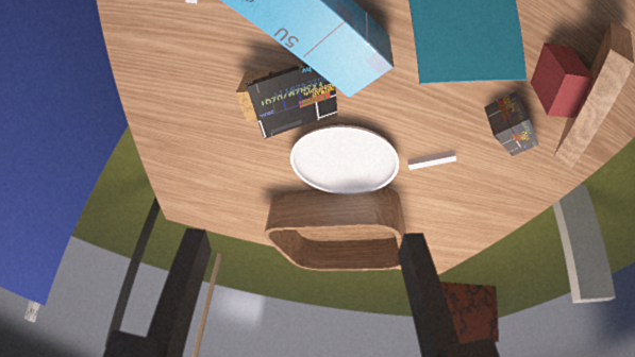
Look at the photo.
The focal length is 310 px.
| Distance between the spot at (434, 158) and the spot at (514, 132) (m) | 0.126 |
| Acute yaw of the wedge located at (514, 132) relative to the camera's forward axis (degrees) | 50 |
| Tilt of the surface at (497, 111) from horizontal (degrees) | 90 |
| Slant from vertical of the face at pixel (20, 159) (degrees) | 0 |
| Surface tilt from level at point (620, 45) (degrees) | 90 |
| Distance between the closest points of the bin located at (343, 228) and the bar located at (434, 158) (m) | 0.069 |
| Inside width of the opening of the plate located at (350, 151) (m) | 0.145 |
